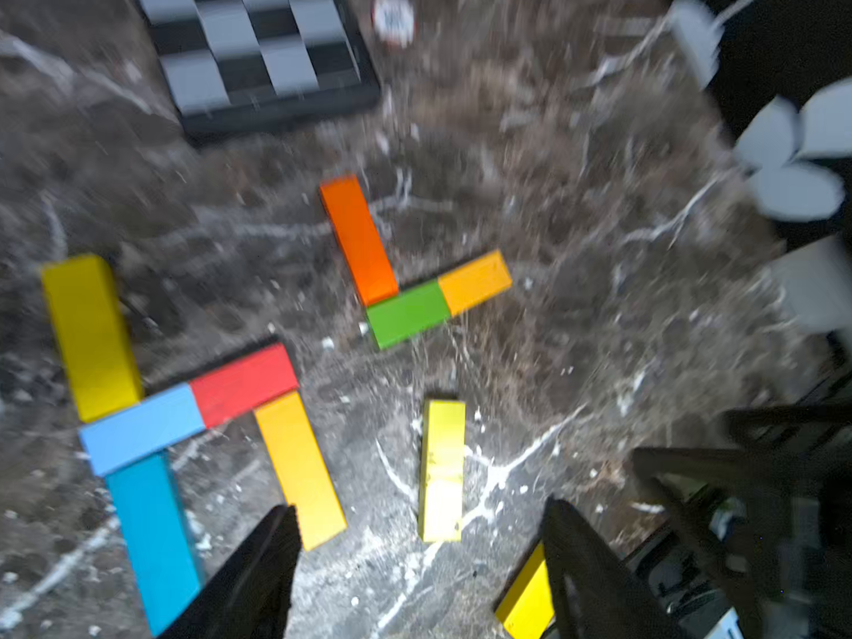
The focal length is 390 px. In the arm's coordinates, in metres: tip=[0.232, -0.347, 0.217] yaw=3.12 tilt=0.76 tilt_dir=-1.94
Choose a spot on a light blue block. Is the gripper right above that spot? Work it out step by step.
Light blue block: pixel (141, 426)
Spot straight below the gripper: (332, 440)
Offset right in the picture ≈ -0.114 m
Offset up in the picture ≈ 0.012 m
Picture right, in the arm's axes = (cos(yaw), sin(yaw)) = (cos(3.12), sin(3.12)) = (-1.000, 0.022)
Picture up, in the arm's axes = (-sin(yaw), cos(yaw)) = (-0.022, -1.000)
Move = offset right × picture right + offset up × picture up = -0.114 × (-1.000, 0.022) + 0.012 × (-0.022, -1.000) = (0.114, -0.015) m
Target = tip + move = (0.232, -0.347) + (0.114, -0.015) = (0.346, -0.362) m
Distance to move = √(0.114² + (-0.015)²) = 0.115 m
Lined up (within 0.02 m)? 0.115 ≥ 0.02, so no
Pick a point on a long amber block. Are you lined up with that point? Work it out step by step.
Long amber block: pixel (300, 468)
Spot straight below the gripper: (332, 440)
Offset right in the picture ≈ -0.022 m
Offset up in the picture ≈ -0.013 m
Picture right, in the arm's axes = (cos(yaw), sin(yaw)) = (cos(3.12), sin(3.12)) = (-1.000, 0.022)
Picture up, in the arm's axes = (-sin(yaw), cos(yaw)) = (-0.022, -1.000)
Move = offset right × picture right + offset up × picture up = -0.022 × (-1.000, 0.022) + (-0.013) × (-0.022, -1.000) = (0.022, 0.013) m
Target = tip + move = (0.232, -0.347) + (0.022, 0.013) = (0.254, -0.334) m
Distance to move = √(0.022² + 0.013²) = 0.026 m
Lined up (within 0.02 m)? 0.026 ≥ 0.02, so no
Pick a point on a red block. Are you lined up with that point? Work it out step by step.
Red block: pixel (242, 385)
Spot straight below the gripper: (332, 440)
Offset right in the picture ≈ -0.061 m
Offset up in the picture ≈ 0.036 m
Picture right, in the arm's axes = (cos(yaw), sin(yaw)) = (cos(3.12), sin(3.12)) = (-1.000, 0.022)
Picture up, in the arm's axes = (-sin(yaw), cos(yaw)) = (-0.022, -1.000)
Move = offset right × picture right + offset up × picture up = -0.061 × (-1.000, 0.022) + 0.036 × (-0.022, -1.000) = (0.060, -0.037) m
Target = tip + move = (0.232, -0.347) + (0.060, -0.037) = (0.292, -0.384) m
Distance to move = √(0.060² + (-0.037)²) = 0.070 m
Lined up (within 0.02 m)? 0.070 ≥ 0.02, so no
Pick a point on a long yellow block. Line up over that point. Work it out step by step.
Long yellow block: pixel (90, 340)
Spot straight below the gripper: (332, 440)
Offset right in the picture ≈ -0.147 m
Offset up in the picture ≈ 0.059 m
Picture right, in the arm's axes = (cos(yaw), sin(yaw)) = (cos(3.12), sin(3.12)) = (-1.000, 0.022)
Picture up, in the arm's axes = (-sin(yaw), cos(yaw)) = (-0.022, -1.000)
Move = offset right × picture right + offset up × picture up = -0.147 × (-1.000, 0.022) + 0.059 × (-0.022, -1.000) = (0.146, -0.062) m
Target = tip + move = (0.232, -0.347) + (0.146, -0.062) = (0.378, -0.409) m
Distance to move = √(0.146² + (-0.062)²) = 0.159 m
Lined up before the move (within 0.02 m)? 0.159 ≥ 0.02, so no
